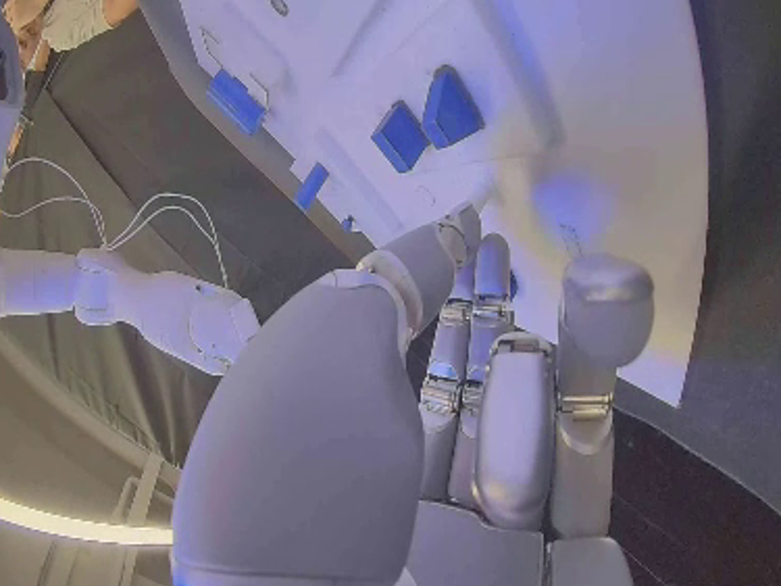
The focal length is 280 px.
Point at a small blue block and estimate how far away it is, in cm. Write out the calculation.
Position in the image: (450, 113)
Endpoints: (433, 83), (461, 139)
Span in the image = √((461 − 433)² + (139 − 83)²) = 63 px
True span ≈ 1.9 cm
Distance = focal length × true span / span in the image = 280 × 1.9 / 63 = 8.4 cm
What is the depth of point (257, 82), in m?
0.158
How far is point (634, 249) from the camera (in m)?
0.089
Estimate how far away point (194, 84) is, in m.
0.348
